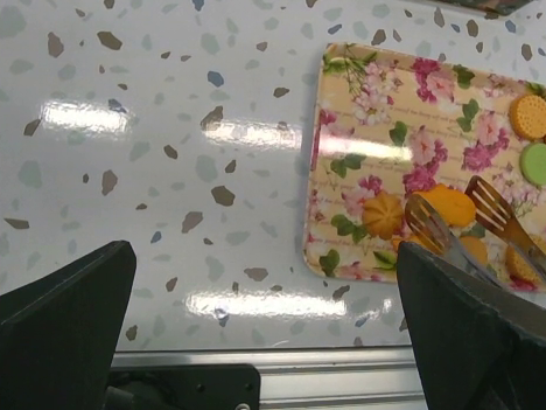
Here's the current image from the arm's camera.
Where, left or right, would the tray at pixel (406, 124) be in a left-right mirrored copy of the picture?
left
If the camera pans left, does the tray at pixel (406, 124) leave the frame earlier or later than whatever is at the centre right now?
earlier
Suppose the orange cookie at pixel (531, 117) is slid to the right in the camera's view while the gripper stays still. Relative to the gripper, is the orange cookie moving away from it or toward it?
away from it
